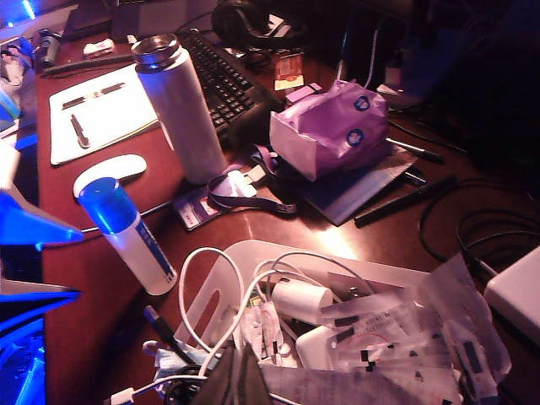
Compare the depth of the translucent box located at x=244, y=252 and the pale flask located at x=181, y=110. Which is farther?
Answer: The pale flask.
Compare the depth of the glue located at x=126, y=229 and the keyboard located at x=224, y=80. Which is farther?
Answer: The keyboard.
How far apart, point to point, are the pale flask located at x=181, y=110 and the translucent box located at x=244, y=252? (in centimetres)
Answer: About 21.7 cm.
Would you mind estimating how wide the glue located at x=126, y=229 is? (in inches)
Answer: About 1.5 in.
